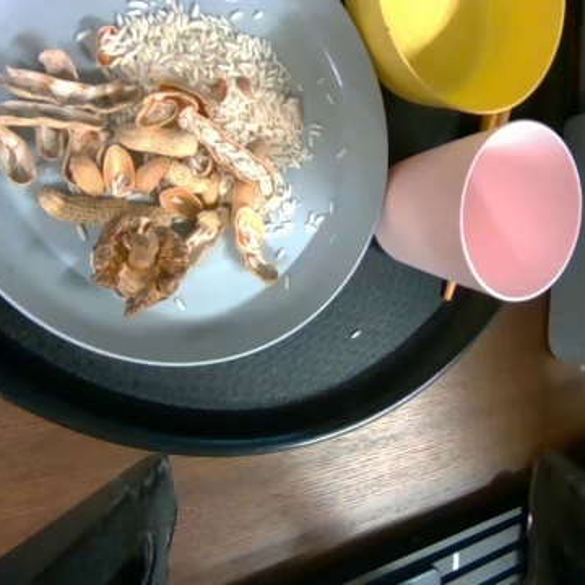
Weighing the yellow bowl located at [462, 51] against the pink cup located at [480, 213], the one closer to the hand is the pink cup.
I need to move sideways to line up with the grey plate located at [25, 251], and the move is 4.9 in left.
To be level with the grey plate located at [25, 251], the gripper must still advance 4.5 in.
